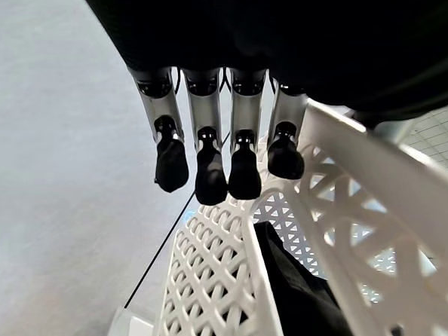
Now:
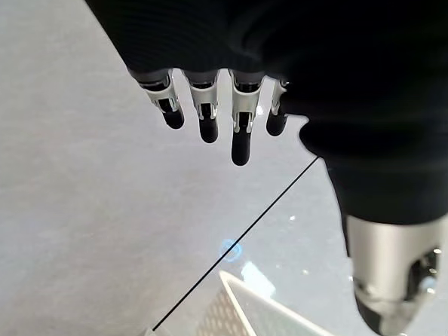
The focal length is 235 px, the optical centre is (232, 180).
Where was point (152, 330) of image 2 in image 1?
[124, 307]
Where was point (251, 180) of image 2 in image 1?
hidden
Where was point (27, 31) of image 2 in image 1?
out of view
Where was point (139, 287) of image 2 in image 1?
[98, 274]
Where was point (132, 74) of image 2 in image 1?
on the gripper
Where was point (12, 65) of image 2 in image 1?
out of view
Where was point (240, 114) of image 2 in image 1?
moved
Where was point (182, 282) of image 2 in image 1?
[143, 257]
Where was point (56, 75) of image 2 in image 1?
out of view
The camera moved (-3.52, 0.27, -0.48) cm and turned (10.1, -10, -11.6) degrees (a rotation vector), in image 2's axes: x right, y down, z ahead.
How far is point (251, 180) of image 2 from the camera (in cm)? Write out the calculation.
Same point in image 1: hidden, so can't triangulate
Depth by eye ≈ 63.7 cm
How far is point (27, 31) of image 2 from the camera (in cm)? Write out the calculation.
Same point in image 1: out of view, so can't triangulate
Depth by eye ≈ 58.9 cm
